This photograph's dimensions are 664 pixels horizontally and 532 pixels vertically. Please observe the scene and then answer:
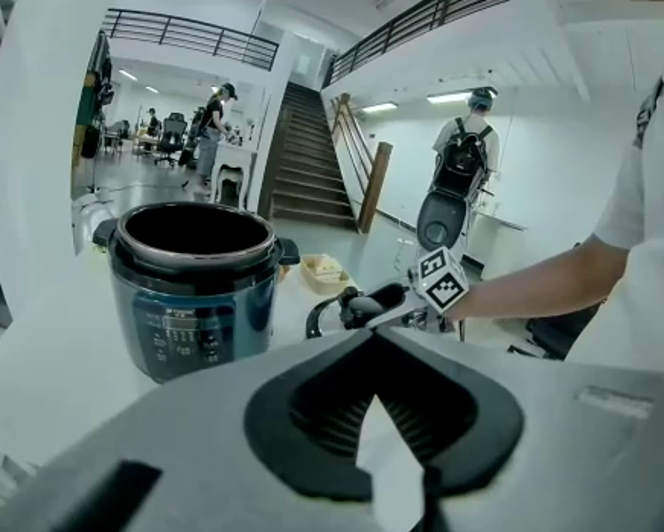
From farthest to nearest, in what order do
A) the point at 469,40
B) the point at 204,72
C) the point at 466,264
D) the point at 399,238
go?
1. the point at 204,72
2. the point at 399,238
3. the point at 466,264
4. the point at 469,40

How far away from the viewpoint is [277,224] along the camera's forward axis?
2627 mm

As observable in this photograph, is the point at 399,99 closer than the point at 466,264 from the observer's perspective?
No

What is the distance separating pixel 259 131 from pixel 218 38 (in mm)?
4334

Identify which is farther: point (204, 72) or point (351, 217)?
point (204, 72)

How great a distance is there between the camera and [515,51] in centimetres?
121.9

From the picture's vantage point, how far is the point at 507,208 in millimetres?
2304

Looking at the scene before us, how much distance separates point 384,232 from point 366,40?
4.041m

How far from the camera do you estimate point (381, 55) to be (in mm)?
2644

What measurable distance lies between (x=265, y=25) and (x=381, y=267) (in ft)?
21.223

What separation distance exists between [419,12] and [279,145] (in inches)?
114.24

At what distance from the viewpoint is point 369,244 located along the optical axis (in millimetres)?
2764

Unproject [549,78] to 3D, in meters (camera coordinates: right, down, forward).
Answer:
(2.486, -2.064, 1.357)

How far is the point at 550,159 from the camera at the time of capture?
173.1cm

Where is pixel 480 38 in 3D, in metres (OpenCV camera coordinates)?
(1.485, -2.289, 1.320)

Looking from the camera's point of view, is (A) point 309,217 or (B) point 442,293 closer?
(B) point 442,293

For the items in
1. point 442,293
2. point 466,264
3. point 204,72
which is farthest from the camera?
point 204,72

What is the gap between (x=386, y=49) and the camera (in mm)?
2674

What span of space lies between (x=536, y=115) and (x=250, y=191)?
11.938ft

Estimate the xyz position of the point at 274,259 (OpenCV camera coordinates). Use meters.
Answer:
(-0.081, -0.007, 0.327)

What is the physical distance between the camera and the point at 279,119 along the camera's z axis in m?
2.095

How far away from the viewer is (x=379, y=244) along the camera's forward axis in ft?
9.343

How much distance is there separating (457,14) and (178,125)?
5218mm
